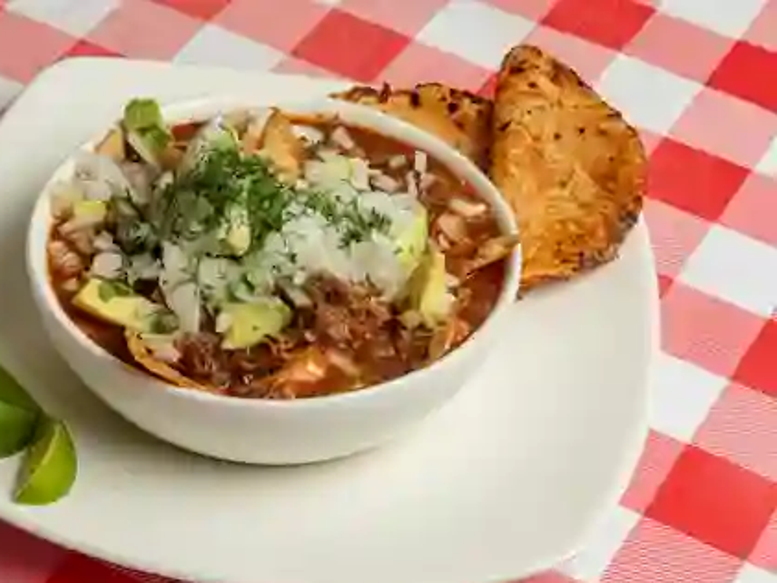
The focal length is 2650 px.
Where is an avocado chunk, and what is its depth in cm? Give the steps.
Position in the image: (117, 305)
Opposite edges: (78, 292), (154, 318)
Size in the image = √((154 − 78)² + (318 − 292)²) = 80 px
Real size ≈ 2.7 cm
Distance from the camera = focal length × real size / size in the image = 2650 × 2.7 / 80 = 89.4 cm
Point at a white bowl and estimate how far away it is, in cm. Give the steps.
Position in the image: (274, 416)
Opposite edges: (78, 371), (514, 297)
Size in the image = √((514 − 78)² + (371 − 297)²) = 442 px
Real size ≈ 14.9 cm
Distance from the camera = focal length × real size / size in the image = 2650 × 14.9 / 442 = 89.3 cm
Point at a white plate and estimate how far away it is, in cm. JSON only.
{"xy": [316, 513], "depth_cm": 90.5}
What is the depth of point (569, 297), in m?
0.984
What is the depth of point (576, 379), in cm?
95.6
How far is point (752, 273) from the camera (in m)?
1.053
